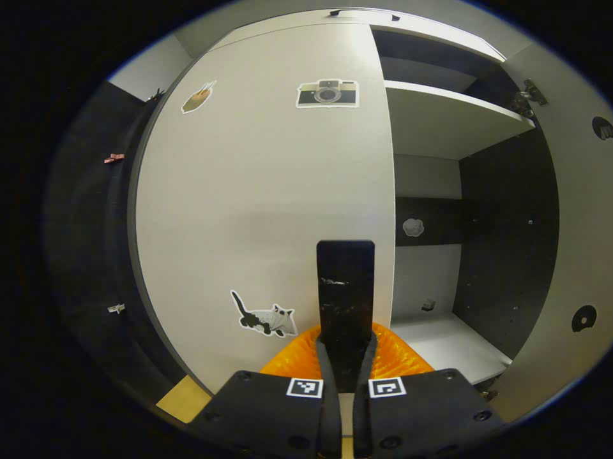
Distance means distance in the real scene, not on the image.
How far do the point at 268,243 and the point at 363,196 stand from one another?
76 millimetres

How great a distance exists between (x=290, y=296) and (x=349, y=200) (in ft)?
0.297

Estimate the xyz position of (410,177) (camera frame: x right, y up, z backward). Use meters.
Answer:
(0.219, 0.130, -0.383)

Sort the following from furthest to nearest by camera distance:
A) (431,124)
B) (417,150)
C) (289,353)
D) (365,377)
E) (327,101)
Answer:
(417,150)
(431,124)
(327,101)
(289,353)
(365,377)

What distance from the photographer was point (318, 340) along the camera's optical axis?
0.108 m

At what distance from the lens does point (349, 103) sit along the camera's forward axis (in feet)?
0.427

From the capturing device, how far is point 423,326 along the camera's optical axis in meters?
0.358

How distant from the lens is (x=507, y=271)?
0.217 meters

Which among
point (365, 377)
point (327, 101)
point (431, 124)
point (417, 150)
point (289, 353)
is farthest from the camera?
point (417, 150)

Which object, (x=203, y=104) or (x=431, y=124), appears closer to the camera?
(x=203, y=104)

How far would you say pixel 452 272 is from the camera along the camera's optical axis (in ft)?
1.216

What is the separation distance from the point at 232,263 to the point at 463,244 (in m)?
0.465

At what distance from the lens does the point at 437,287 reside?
0.373 metres

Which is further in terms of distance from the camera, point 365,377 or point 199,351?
point 199,351

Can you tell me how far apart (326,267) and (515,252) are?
1.125ft

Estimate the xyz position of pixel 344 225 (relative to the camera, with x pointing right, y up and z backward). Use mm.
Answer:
(25, 3, -135)

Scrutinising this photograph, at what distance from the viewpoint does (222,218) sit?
0.152 metres

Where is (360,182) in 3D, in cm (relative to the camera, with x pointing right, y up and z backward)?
(3.6, 3.7, -13.1)

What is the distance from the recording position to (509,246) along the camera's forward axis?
0.219m

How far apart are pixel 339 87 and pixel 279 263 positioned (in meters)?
0.170

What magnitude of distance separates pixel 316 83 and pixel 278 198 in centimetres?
12.1

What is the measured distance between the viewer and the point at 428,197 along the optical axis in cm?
37.1
